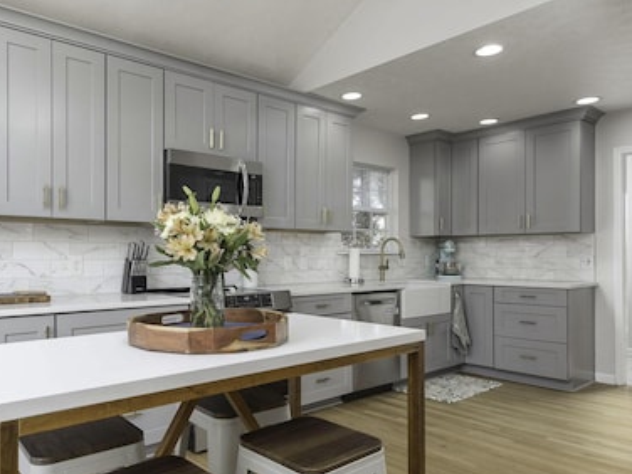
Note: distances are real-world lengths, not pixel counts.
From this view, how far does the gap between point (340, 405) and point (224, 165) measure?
2.02 m

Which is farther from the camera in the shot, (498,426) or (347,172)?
(347,172)

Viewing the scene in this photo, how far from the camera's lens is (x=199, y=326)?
54.7 inches

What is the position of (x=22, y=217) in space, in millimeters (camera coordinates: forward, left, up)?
(2623, 1601, 107)

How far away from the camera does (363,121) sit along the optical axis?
505cm

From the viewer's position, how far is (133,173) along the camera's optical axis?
306 cm

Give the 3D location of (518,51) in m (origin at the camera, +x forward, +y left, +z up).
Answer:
(3.41, -1.23, 1.14)

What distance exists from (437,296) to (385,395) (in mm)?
1104

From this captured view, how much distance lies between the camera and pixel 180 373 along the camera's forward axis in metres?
1.08

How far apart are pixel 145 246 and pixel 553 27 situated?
2.77 m

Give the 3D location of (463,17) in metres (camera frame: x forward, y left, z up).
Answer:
(3.11, -0.82, 1.25)

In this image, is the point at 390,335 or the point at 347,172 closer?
the point at 390,335

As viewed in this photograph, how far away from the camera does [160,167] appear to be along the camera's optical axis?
3186mm

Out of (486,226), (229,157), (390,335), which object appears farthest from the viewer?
(486,226)

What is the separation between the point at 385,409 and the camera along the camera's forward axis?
3855mm

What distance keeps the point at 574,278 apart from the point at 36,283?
460cm

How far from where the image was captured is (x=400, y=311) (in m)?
4.43

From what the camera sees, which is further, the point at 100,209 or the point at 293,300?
the point at 293,300

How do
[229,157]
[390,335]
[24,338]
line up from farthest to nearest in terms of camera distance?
1. [229,157]
2. [24,338]
3. [390,335]

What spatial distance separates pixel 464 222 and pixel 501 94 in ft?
5.08

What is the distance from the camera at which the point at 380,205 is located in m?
5.50

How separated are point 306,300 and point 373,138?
7.55 feet

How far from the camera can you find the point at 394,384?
14.6ft
